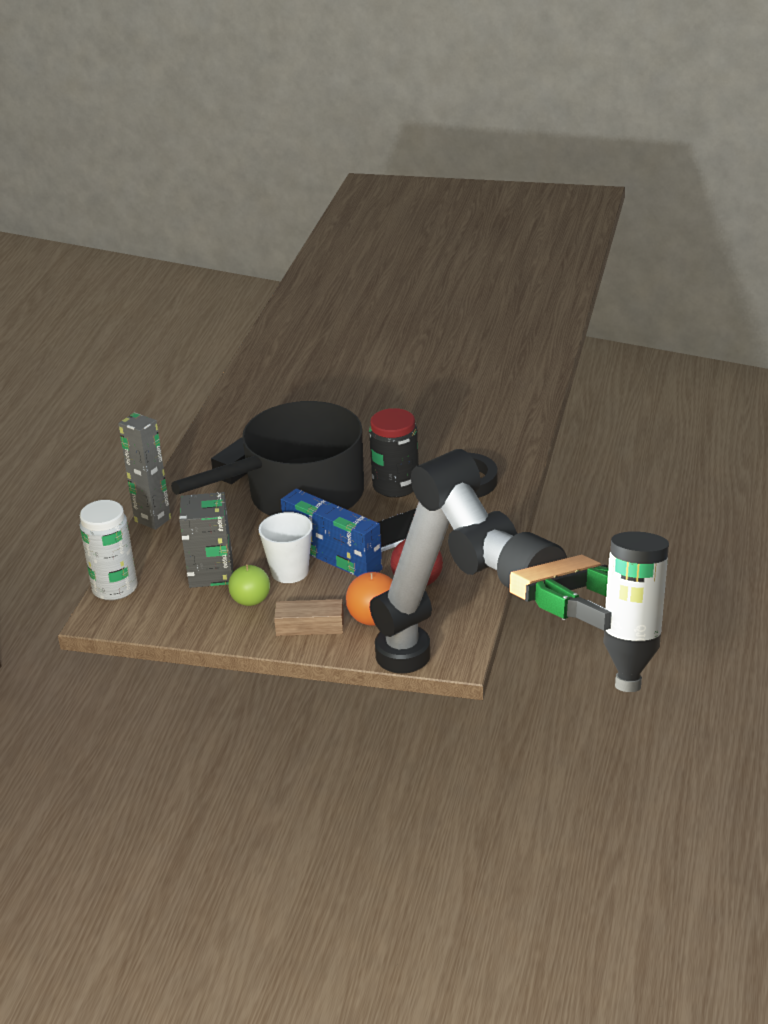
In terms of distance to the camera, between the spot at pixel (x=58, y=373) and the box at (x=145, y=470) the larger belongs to the spot at pixel (x=58, y=373).
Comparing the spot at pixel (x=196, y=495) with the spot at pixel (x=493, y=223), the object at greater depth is the spot at pixel (x=493, y=223).
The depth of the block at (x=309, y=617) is 244 cm.
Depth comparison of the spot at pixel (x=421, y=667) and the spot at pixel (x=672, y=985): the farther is the spot at pixel (x=672, y=985).
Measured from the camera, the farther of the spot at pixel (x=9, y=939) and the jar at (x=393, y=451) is the spot at pixel (x=9, y=939).
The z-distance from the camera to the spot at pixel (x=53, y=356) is 505 cm.
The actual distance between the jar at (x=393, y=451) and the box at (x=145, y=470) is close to 41 cm.
